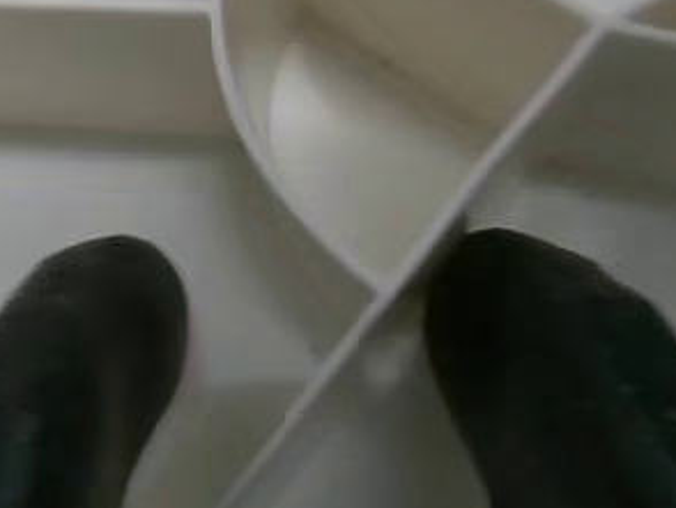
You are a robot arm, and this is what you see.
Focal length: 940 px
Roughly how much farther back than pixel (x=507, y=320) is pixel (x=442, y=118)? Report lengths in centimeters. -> 3.9 cm
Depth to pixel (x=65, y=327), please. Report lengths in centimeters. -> 7.3 cm
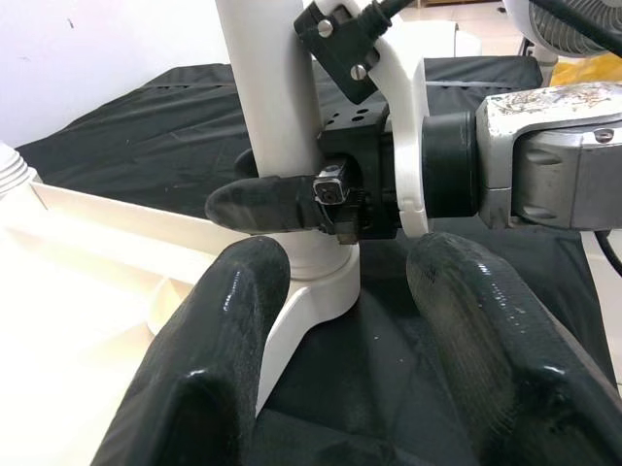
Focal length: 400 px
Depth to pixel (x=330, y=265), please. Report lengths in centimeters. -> 22.9 cm
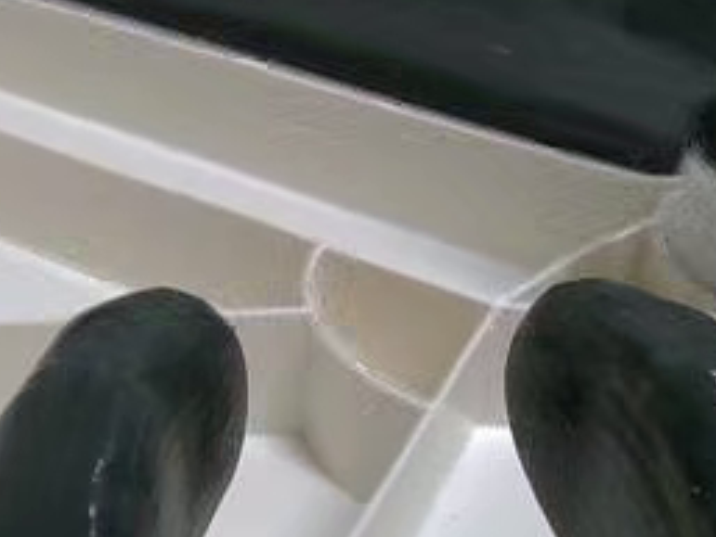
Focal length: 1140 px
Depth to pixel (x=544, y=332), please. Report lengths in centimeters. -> 9.5 cm
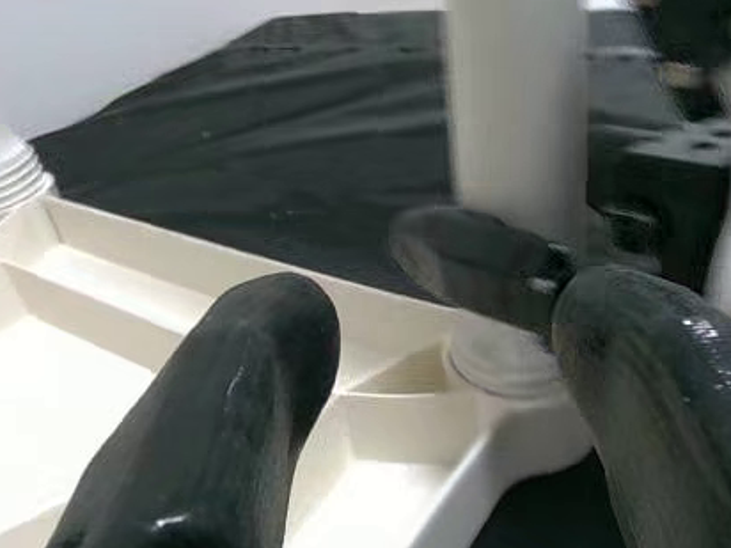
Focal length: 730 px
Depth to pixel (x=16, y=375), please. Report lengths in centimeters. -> 34.1 cm
